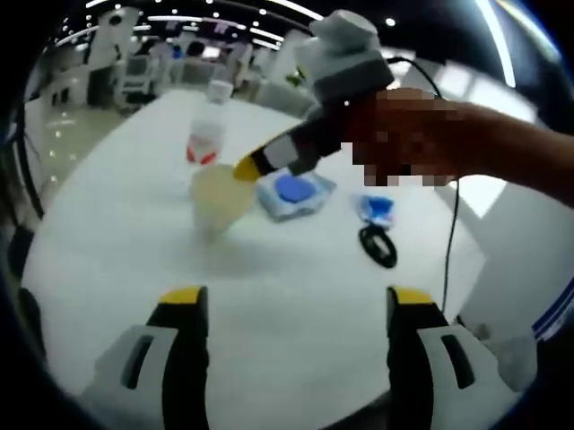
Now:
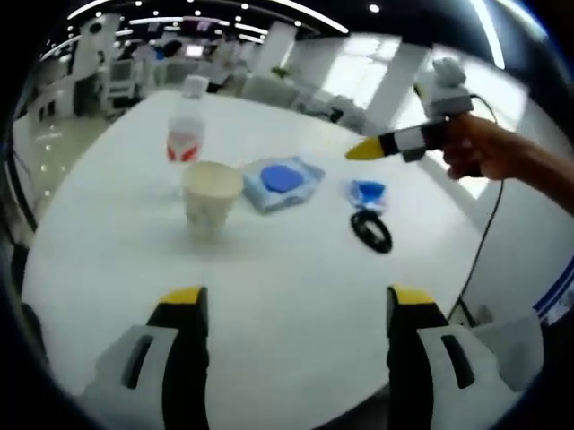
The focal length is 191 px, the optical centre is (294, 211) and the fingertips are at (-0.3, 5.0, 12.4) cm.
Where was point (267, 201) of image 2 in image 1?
[280, 210]
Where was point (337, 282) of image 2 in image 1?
[343, 292]
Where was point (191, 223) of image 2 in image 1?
[200, 225]
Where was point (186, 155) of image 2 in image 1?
[205, 159]
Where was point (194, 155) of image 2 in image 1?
[212, 159]
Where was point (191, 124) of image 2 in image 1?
[213, 128]
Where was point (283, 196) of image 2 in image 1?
[296, 206]
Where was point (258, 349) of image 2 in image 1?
[261, 351]
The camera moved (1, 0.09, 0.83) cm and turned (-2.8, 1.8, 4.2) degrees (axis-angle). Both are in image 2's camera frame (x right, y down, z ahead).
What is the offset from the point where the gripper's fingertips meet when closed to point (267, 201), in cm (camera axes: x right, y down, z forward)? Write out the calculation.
Same point in image 1: (280, 210)
Lens distortion: small
Without the rotation = (280, 210) rotated by (2.8, -1.8, -4.2) degrees = (274, 202)
Shift in x = 274 - 267 = 7 px, too small to triangulate
Depth: about 31.0 cm
Right of the camera = (x - centre x) * depth / focal length = (267 - 294) * 31.0 / 191 = -4.4 cm
Down from the camera = (y - centre y) * depth / focal length = (201 - 211) * 31.0 / 191 = -1.6 cm
Offset = (right, down, depth) - fingertips = (-4.4, -1.6, 31.0) - (-0.3, 5.0, 12.4) = (-4.1, -6.6, 18.6) cm
Would closing now pinch that exact spot? no
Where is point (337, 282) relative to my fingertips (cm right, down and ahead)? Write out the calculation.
Same point in image 1: (343, 292)
Lens distortion: small
Without the rotation = (343, 292) rotated by (2.8, -1.8, -4.2) degrees = (341, 277)
Shift in y = 277 - 282 = -5 px, too small to triangulate
Depth: about 25.7 cm
Right of the camera: about 6.2 cm
Down from the camera: about 10.3 cm
Offset = (right, down, depth) - fingertips = (6.2, 10.3, 25.7) - (-0.3, 5.0, 12.4) = (6.5, 5.3, 13.3) cm
Would closing now pinch that exact spot? no
